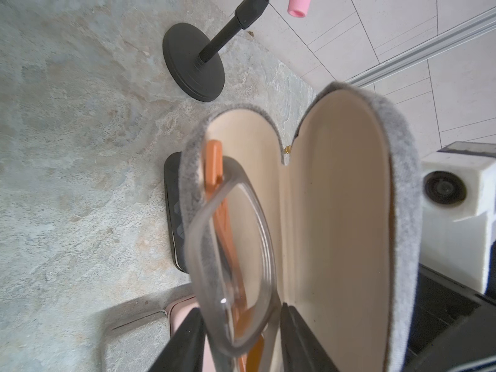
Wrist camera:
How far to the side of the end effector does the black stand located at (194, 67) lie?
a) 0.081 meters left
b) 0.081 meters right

a) 0.081 meters left

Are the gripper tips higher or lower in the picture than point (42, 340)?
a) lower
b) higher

b) higher

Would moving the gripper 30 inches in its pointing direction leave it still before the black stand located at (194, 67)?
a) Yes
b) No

b) No

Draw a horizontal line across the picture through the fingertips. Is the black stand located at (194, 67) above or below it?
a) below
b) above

b) above

